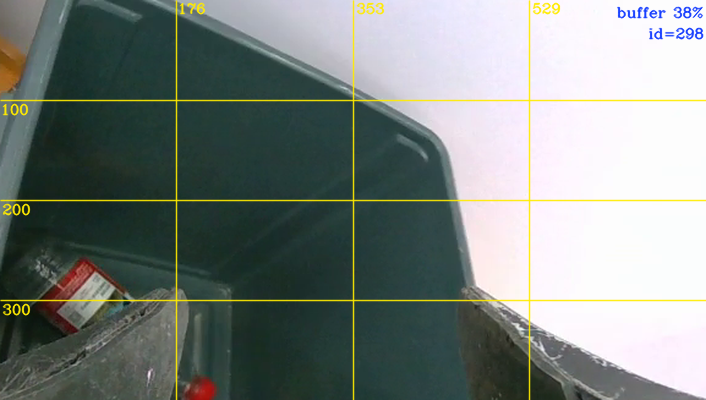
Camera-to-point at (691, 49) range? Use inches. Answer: around 16.1 inches
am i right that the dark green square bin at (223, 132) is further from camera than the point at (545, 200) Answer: no
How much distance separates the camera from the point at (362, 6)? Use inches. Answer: around 15.4 inches
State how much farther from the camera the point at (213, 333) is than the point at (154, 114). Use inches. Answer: around 7.8 inches
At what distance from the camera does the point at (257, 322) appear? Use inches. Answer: around 22.2 inches
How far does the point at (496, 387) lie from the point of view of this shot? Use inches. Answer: around 4.3 inches
